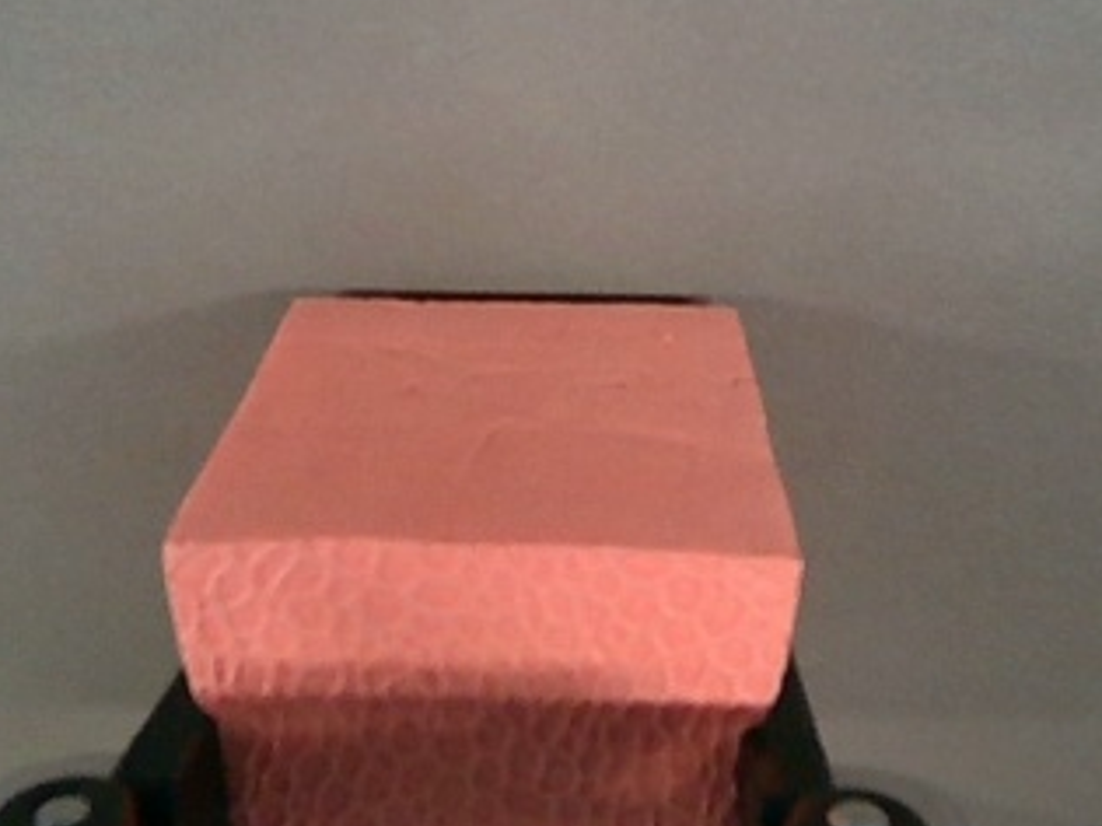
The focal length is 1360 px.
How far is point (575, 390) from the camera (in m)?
0.155
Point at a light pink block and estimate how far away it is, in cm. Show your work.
Location: (481, 544)
Opposite edges: (187, 668), (781, 668)
Apparent span = 781 - 187 = 594 px
Real span ≈ 5.8 cm
Distance = focal length · real span / apparent span = 1360 · 5.8 / 594 = 13.3 cm
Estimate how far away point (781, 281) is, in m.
0.186
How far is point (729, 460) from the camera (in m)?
0.141
